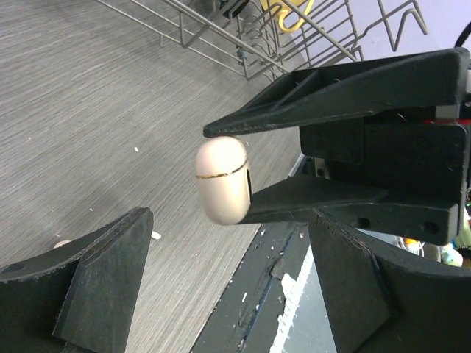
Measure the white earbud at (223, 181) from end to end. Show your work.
Physical span ~ 4.3 cm
Edges: (218, 138), (228, 224)
Apparent span = sqrt((228 - 218)**2 + (224 - 138)**2) = 87 px
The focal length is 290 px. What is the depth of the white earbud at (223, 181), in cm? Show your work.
Depth = focal length * physical span / apparent span = 290 * 4.3 / 87 = 14.3 cm
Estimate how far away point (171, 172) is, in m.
0.33
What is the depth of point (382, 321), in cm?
7.3
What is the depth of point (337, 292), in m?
0.10
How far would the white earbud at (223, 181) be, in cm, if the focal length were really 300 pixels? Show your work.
Depth = focal length * physical span / apparent span = 300 * 4.3 / 87 = 14.8 cm
